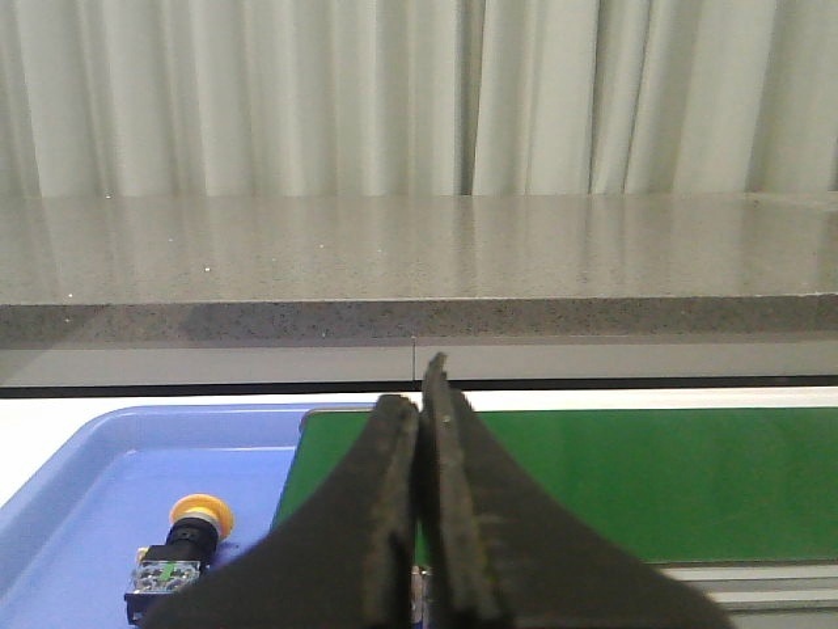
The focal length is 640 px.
**Poking the blue tray at (77, 485) so it moves away from the image's vertical centre line: left or right side?**
Right

**Which is horizontally closer to the image's right edge, the green belt at (629, 477) or the button at (183, 543)?**
The green belt

**If I'm facing the camera, should I look to my right or left of the green belt at (629, 477) to find the button at (183, 543)?**
Right

